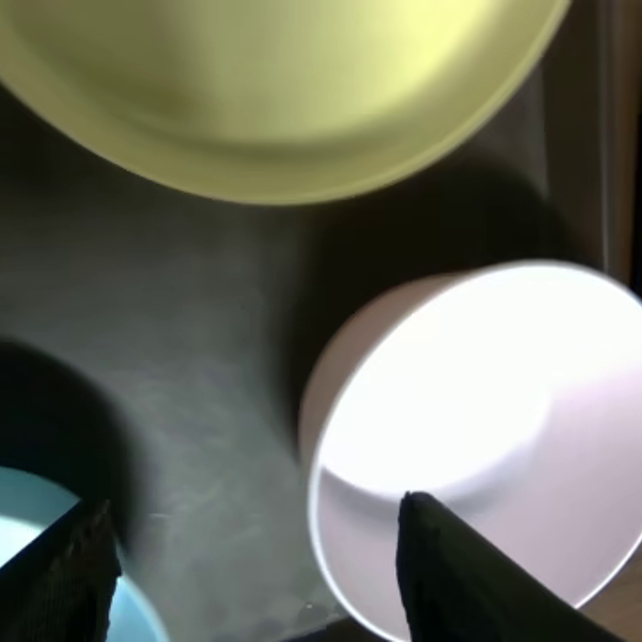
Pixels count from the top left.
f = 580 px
Which direction of camera yaw, right or left, would bring the white bowl seen at (493, 393) closer to the middle of the image? Answer: right
Which side edge of the image, left or right, would the white bowl seen at (493, 393) reach if pushed sideways along the longest route out? Answer: left
